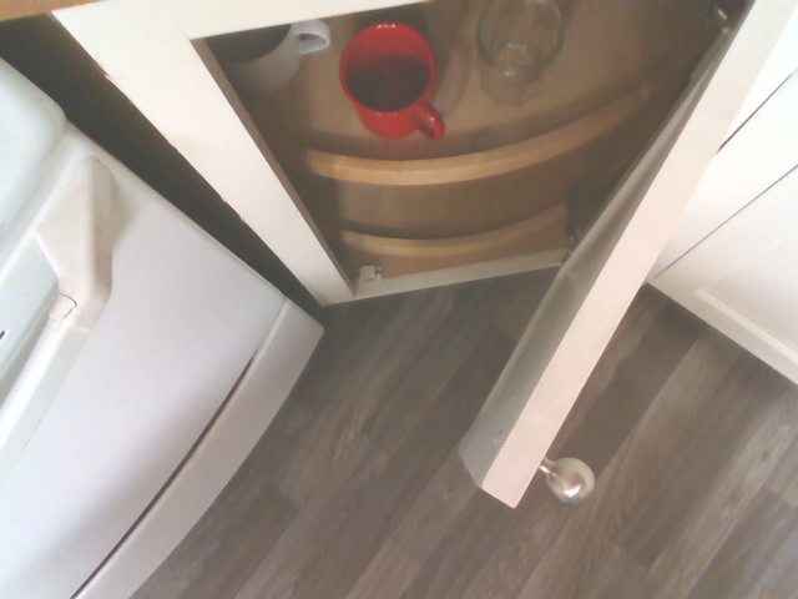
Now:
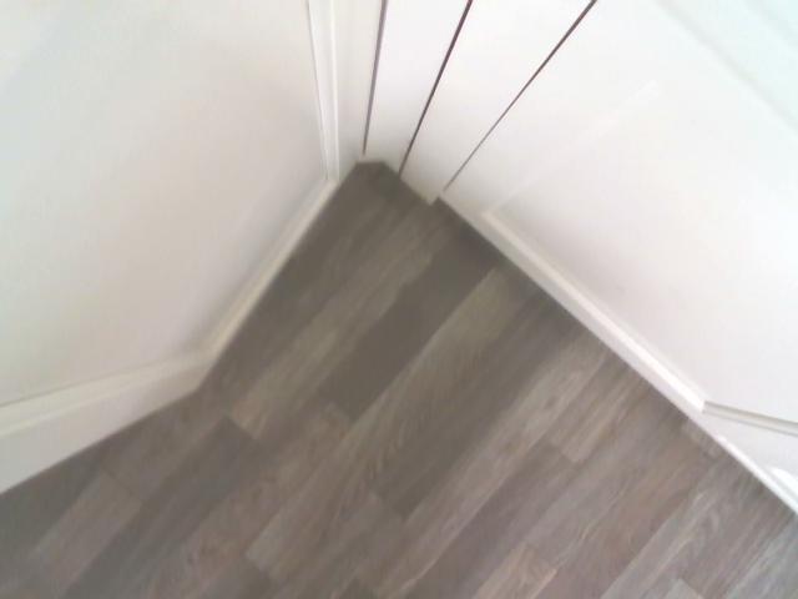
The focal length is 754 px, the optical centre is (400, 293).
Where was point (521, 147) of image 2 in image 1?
[752, 232]
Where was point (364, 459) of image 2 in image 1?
[605, 516]
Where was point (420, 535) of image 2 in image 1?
[664, 583]
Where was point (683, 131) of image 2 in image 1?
out of view
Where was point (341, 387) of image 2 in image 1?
[576, 453]
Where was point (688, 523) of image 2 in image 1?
out of view
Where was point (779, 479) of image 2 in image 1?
out of view
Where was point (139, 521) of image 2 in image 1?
[421, 579]
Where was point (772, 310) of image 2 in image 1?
out of view
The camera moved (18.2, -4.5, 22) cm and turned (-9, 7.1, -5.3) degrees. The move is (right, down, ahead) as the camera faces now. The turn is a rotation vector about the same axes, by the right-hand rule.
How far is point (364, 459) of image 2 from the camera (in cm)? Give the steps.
In image 1: (605, 516)
Lens distortion: small
Corrected for the turn = (605, 516) rotated by (9, -7.1, 5.3) degrees = (487, 401)
Disparity in x = 487 - 364 = 123 px
Pixels from centre = 487 - 400 = 87 px
Depth = (focal length * move right - pixels from centre * move ahead) / disparity = (754 * 18.2 - 87 * 22) / 123 = (13722.8 - 1914) / 123 = 11808.8 / 123 = 96.0 cm
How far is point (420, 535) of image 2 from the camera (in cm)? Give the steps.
In image 1: (664, 583)
Lens distortion: small
Corrected for the turn = (664, 583) rotated by (9, -7.1, 5.3) degrees = (533, 464)
Disparity in x = 533 - 420 = 113 px
Pixels from centre = 533 - 400 = 133 px
Depth = (focal length * move right - pixels from centre * move ahead) / disparity = (754 * 18.2 - 133 * 22) / 113 = (13722.8 - 2926) / 113 = 10796.8 / 113 = 95.5 cm
